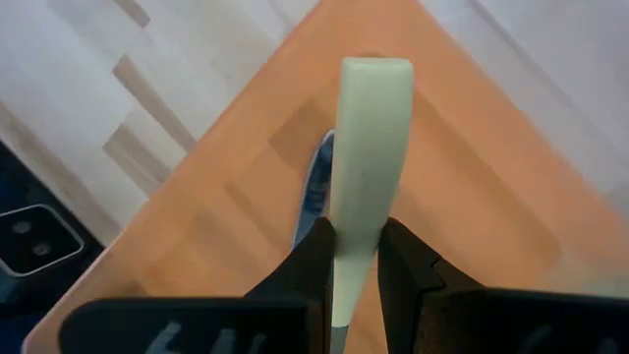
Need to know if the spot at pixel 519,189 is further from the camera than the spot at pixel 185,125. Answer: nope
Need to know if the spot at pixel 120,220 is further from the camera than the spot at pixel 496,278. Answer: yep
The spot at pixel 124,215: less than 13 cm from camera? Answer: nope
If I'm looking through this camera, how far away is the spot at pixel 72,137? Answer in a sentence. Answer: From the lens, the spot at pixel 72,137 is about 21.5 cm away.
What's the depth to the spot at pixel 170,145? Answer in a sentence. Answer: From the look of it, the spot at pixel 170,145 is 20.4 cm from the camera.
how far apart the spot at pixel 519,189 and the spot at pixel 120,220
Answer in a sentence. Answer: The real-world distance between the spot at pixel 519,189 and the spot at pixel 120,220 is approximately 25.4 cm.
Measure the straight-line distance from the spot at pixel 124,215 to the spot at pixel 185,125. Answer in a sentence. Answer: The direct distance between the spot at pixel 124,215 and the spot at pixel 185,125 works out to 8.0 cm.
distance the spot at pixel 72,137 and the spot at pixel 170,145
Answer in a sentence. Answer: The direct distance between the spot at pixel 72,137 and the spot at pixel 170,145 works out to 7.4 cm.
